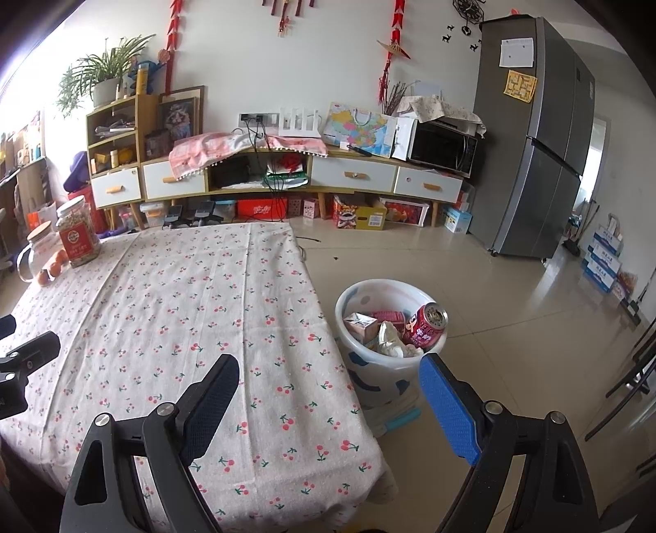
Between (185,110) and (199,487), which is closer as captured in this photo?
(199,487)

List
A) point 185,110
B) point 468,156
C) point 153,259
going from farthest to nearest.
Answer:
point 468,156
point 185,110
point 153,259

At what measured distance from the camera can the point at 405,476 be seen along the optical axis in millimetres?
432

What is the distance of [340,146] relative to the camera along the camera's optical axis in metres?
1.229

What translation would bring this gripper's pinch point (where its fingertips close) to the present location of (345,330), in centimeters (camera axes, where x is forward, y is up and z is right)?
(23.2, -2.3, 2.2)

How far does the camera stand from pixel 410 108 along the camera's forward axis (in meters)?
1.077

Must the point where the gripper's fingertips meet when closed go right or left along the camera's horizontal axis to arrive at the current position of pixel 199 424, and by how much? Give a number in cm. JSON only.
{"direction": "left", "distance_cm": 4.4}

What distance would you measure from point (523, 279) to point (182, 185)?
199.5 cm

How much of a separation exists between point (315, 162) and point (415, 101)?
63.2 cm

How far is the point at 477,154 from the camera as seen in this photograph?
1317 mm

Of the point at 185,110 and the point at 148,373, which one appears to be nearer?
the point at 148,373

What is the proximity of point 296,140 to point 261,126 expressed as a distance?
0.219m

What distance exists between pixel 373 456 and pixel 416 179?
1.429 meters

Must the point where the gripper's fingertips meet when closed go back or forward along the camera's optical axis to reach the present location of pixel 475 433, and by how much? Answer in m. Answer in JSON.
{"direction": "back", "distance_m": 0.071}

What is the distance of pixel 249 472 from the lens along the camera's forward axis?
0.576 ft

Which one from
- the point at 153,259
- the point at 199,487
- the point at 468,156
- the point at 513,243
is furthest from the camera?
the point at 513,243

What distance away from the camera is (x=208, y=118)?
1096 millimetres

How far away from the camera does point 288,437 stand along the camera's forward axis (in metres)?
0.213

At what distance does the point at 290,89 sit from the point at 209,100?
0.476 metres

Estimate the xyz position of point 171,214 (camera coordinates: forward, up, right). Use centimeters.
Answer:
(109.2, 38.8, -82.4)

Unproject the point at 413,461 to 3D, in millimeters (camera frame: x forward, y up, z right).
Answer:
(461, -397, 193)

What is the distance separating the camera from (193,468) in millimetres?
166

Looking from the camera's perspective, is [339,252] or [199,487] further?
[339,252]

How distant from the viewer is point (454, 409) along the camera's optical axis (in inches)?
2.85

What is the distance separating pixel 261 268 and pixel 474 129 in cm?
148.3

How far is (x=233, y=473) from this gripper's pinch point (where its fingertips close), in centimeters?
16.4

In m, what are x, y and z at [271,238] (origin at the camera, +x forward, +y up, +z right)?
(0.522, 0.108, -0.125)
